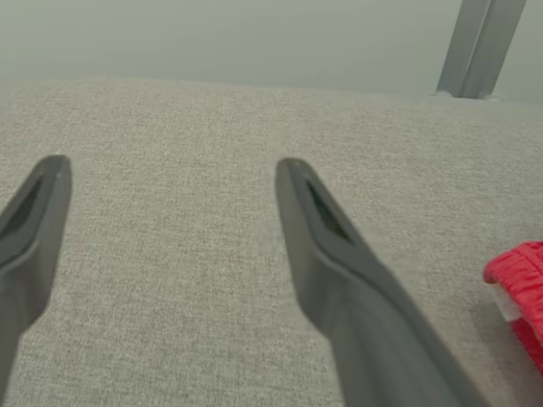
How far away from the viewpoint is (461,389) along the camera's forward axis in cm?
7.1

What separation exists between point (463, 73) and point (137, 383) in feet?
2.242

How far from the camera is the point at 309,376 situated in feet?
0.738

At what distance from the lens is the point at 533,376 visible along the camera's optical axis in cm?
24.0

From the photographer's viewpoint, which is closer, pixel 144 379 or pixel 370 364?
pixel 370 364

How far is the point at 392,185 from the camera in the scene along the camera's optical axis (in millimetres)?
333

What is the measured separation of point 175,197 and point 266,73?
49.0cm

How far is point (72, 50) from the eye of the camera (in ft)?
2.354

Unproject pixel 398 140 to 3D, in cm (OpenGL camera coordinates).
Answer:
(8.5, 4.4, -37.9)

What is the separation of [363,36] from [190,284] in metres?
0.565

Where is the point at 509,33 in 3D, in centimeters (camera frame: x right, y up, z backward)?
(30.5, 22.4, -73.0)

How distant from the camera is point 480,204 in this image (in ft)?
1.076

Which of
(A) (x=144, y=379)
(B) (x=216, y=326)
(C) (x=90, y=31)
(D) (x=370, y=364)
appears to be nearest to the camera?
(D) (x=370, y=364)

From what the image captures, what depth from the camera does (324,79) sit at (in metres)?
0.758

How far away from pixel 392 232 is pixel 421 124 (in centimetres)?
13.9

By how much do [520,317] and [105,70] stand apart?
651 mm

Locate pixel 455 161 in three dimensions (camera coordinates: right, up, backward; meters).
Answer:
(0.116, 0.029, -0.365)

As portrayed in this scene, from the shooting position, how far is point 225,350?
0.228m

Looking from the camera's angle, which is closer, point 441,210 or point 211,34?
point 441,210

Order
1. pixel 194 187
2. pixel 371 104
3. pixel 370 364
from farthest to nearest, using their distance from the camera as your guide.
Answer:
pixel 371 104, pixel 194 187, pixel 370 364

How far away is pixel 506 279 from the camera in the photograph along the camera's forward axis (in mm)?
234
